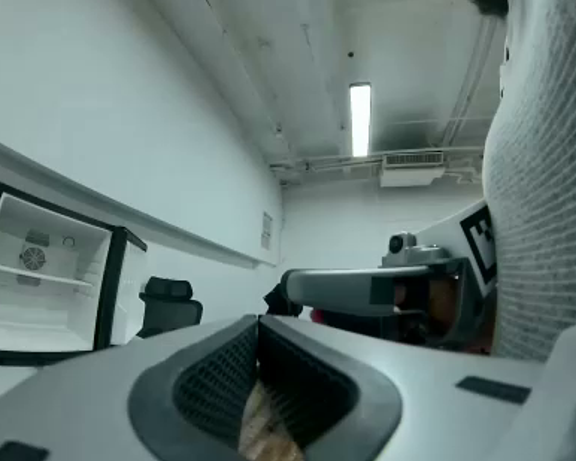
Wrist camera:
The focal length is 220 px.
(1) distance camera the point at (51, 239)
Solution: about 56 cm
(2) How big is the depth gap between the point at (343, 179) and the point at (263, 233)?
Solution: about 66 cm
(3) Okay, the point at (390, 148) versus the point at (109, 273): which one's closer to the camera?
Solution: the point at (109, 273)
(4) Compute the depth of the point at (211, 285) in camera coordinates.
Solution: about 229 cm
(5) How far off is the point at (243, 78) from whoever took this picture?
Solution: about 201 cm
